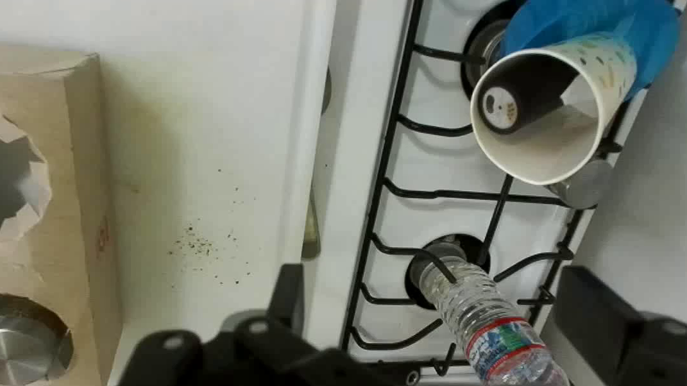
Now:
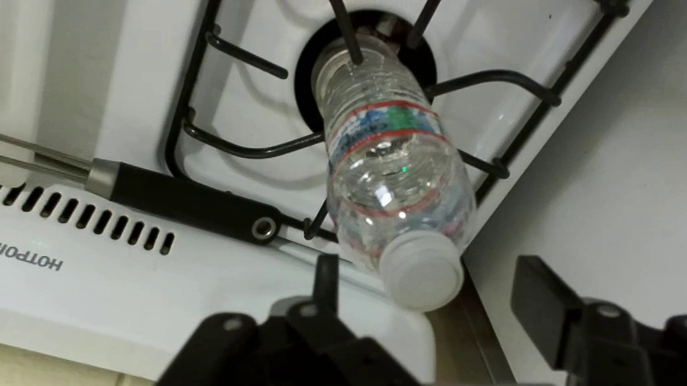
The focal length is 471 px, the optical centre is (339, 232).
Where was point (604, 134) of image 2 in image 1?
[602, 244]
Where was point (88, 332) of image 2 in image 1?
out of view
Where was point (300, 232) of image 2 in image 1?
[431, 368]
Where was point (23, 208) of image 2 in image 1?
out of view
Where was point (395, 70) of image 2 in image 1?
[475, 277]
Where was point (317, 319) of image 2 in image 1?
on the gripper
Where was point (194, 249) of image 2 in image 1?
out of view
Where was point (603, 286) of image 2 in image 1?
hidden
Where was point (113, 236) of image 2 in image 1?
out of view
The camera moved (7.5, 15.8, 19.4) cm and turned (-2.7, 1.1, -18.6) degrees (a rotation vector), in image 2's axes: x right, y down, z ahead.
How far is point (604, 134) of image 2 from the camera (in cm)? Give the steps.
Same point in image 1: (602, 244)
Lens distortion: small
Without the rotation = (602, 244) rotated by (2.7, -1.1, 18.6) degrees = (576, 303)
Parallax in y = 303 - 134 = 169 px
Pixels from centre = 303 - 232 = 71 px
Depth = (focal length × move down - pixels from centre × move ahead) / parallax = (471 × 15.8 - 71 × 19.4) / 169 = (7441.8 - 1377.4) / 169 = 6064.4 / 169 = 35.9 cm
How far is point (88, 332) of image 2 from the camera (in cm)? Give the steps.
Same point in image 1: out of view, so can't triangulate
Depth by eye ≈ 28.2 cm
